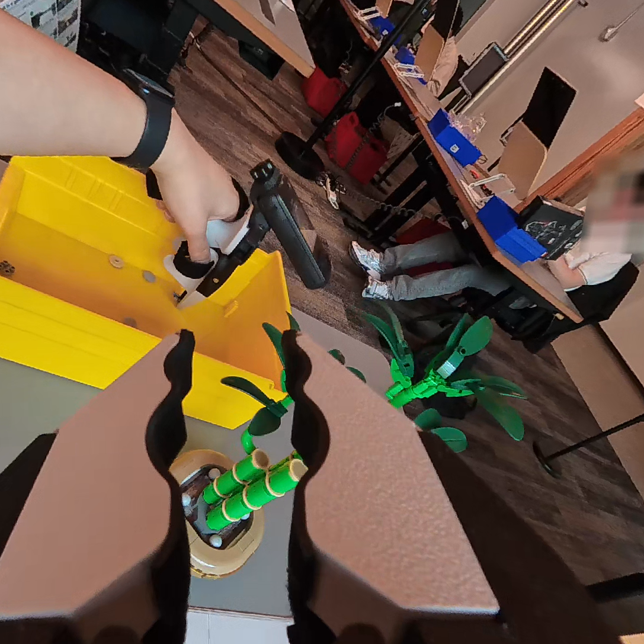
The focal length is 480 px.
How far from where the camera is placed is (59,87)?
0.294m

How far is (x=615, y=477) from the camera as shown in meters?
3.981

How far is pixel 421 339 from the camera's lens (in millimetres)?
2999

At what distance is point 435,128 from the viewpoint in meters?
2.879

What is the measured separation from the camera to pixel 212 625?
0.344 m

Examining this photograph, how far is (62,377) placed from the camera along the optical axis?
38.7cm

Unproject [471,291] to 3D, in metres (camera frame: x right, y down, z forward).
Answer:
(0.762, -0.137, 2.768)

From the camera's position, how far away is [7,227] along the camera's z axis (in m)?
0.444

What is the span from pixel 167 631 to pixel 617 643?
1.029ft

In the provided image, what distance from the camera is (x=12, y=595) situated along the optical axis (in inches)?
2.17

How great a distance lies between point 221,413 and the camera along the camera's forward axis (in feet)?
1.512

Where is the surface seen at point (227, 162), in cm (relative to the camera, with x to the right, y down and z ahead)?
(-54.0, -84.7, 265.4)

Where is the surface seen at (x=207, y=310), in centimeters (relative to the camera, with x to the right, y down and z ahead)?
(-14.7, -1.1, 58.2)

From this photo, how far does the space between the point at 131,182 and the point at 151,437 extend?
0.453m
